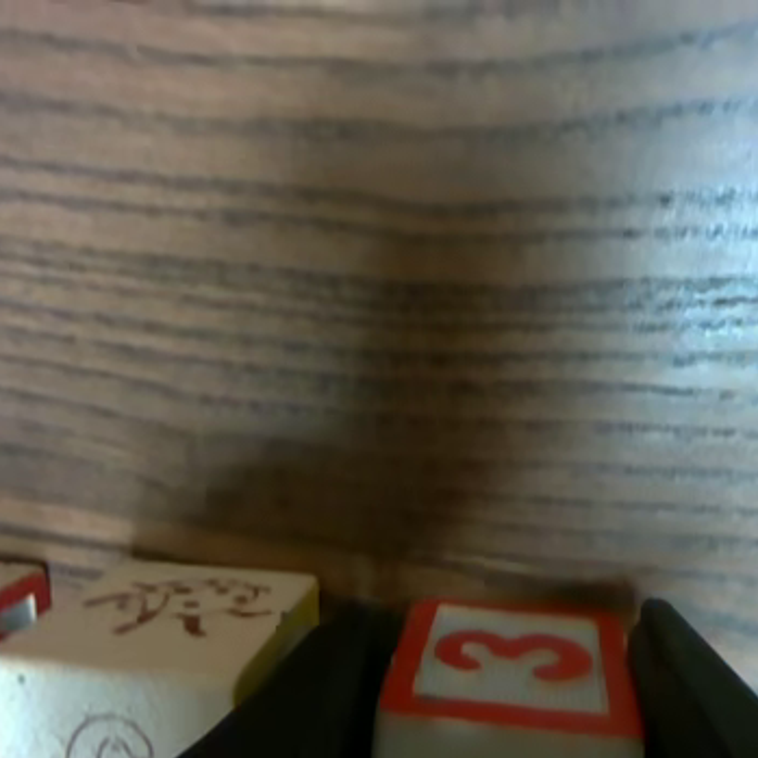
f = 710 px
### Which way, left or right in the camera's view, would the red-edged cube at column 507, row 706 move if kicked on the side turned toward the wooden cube at column 109, row 685?
right

### Suppose the red-edged cube at column 507, row 706 and the wooden cube at column 109, row 685 trade spots. Would the red-edged cube at column 507, row 706 then be the one farther left in the image?
yes

